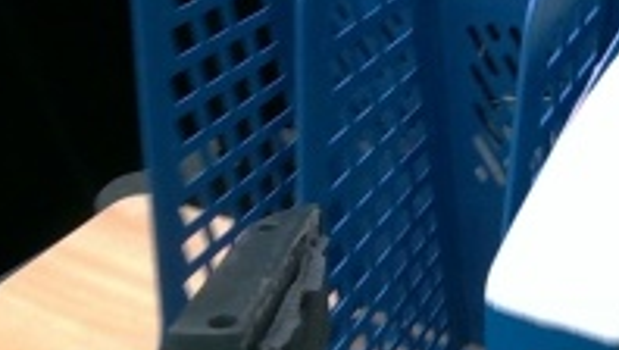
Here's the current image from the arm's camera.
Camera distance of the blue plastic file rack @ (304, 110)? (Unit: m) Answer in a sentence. The blue plastic file rack @ (304, 110) lies at roughly 0.246 metres from the camera.
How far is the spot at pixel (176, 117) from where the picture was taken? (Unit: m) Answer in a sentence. The spot at pixel (176, 117) lies at roughly 0.309 metres from the camera.
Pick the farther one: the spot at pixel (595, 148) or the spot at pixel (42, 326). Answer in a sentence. Of the spot at pixel (595, 148) and the spot at pixel (42, 326), the one sitting further away is the spot at pixel (42, 326).
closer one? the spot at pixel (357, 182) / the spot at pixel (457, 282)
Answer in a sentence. Of the spot at pixel (357, 182) and the spot at pixel (457, 282), the camera is closer to the spot at pixel (357, 182).
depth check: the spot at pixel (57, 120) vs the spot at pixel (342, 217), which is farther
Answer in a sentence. Checking the spot at pixel (57, 120) against the spot at pixel (342, 217), the farther from the camera turns out to be the spot at pixel (57, 120).
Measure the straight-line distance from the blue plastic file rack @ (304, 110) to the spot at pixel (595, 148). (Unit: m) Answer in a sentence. Measured point to point, the blue plastic file rack @ (304, 110) and the spot at pixel (595, 148) are 0.106 metres apart.
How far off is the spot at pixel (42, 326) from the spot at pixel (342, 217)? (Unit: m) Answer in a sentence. The spot at pixel (342, 217) and the spot at pixel (42, 326) are 0.336 metres apart.
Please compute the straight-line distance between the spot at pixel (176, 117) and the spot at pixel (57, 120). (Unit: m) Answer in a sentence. A string stretched from the spot at pixel (176, 117) to the spot at pixel (57, 120) would measure 1.282 metres.
